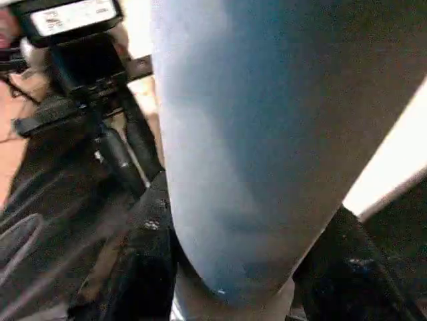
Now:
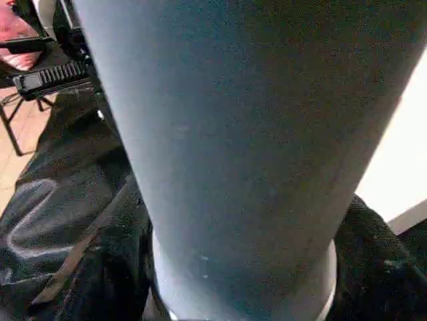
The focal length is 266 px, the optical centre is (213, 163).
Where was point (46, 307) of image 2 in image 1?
on the gripper
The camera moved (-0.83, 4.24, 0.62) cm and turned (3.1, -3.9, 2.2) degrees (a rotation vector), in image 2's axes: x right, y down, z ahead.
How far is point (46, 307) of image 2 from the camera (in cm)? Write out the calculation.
Match in image 1: it moves with the camera, so can't triangulate
Depth ≈ 5.5 cm
